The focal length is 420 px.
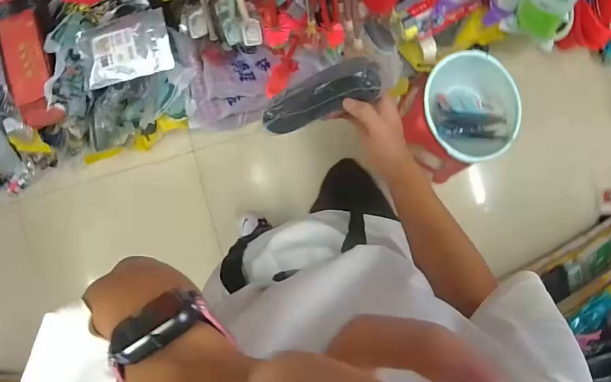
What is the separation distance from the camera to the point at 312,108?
486mm

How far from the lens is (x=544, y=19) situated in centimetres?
104.3

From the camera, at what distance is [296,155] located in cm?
165.5

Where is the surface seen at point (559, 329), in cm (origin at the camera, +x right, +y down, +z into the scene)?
(20.3, 11.8, 28.0)

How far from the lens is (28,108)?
997mm

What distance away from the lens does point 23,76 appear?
934mm

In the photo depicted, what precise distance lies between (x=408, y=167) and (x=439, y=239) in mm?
95

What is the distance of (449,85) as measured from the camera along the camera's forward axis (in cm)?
122.6

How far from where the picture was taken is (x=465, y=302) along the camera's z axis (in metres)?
0.414

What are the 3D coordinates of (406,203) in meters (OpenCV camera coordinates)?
(0.120, 0.017, 0.495)

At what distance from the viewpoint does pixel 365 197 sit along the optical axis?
912mm

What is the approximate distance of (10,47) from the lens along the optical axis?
923 mm

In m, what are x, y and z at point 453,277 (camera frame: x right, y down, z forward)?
(0.161, 0.097, 0.434)
